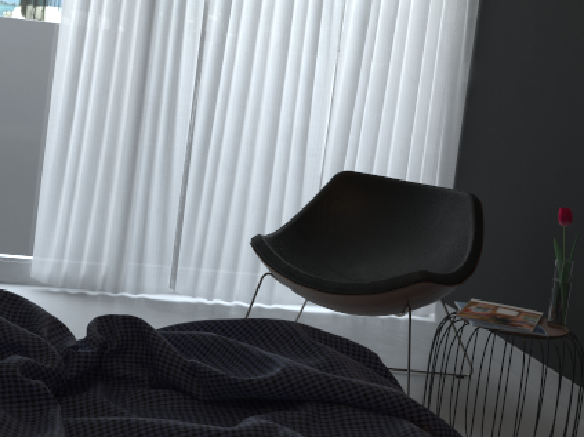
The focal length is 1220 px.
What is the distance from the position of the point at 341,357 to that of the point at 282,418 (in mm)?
276

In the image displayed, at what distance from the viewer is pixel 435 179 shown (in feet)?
18.1

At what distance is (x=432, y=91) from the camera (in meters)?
5.51

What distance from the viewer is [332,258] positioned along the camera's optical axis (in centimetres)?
478

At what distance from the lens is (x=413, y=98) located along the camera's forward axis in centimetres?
542

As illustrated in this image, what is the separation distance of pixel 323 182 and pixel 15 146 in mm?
1358

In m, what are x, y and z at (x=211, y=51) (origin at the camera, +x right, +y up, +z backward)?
(-0.34, 0.72, -5.21)

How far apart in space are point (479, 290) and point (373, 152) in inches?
29.5

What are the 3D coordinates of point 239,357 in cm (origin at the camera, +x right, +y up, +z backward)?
(-9, -24, -216)

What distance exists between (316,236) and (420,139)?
36.8 inches

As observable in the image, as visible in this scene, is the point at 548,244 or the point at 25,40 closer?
the point at 548,244

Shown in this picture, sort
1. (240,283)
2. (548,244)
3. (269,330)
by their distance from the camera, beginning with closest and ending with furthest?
1. (269,330)
2. (548,244)
3. (240,283)

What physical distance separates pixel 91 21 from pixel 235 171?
0.90 meters

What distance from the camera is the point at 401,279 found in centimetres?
419

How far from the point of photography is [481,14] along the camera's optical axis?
215 inches

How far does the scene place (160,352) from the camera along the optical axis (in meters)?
2.12

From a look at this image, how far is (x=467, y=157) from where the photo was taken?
547cm

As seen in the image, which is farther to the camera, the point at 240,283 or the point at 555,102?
the point at 240,283

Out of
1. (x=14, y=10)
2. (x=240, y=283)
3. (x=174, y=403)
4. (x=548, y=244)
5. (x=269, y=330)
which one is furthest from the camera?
(x=240, y=283)

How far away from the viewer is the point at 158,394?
2091 mm

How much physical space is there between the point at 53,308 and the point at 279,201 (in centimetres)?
112

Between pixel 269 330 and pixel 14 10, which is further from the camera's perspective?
pixel 14 10

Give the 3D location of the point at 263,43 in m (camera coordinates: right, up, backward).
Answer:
(-0.12, 0.76, -5.24)
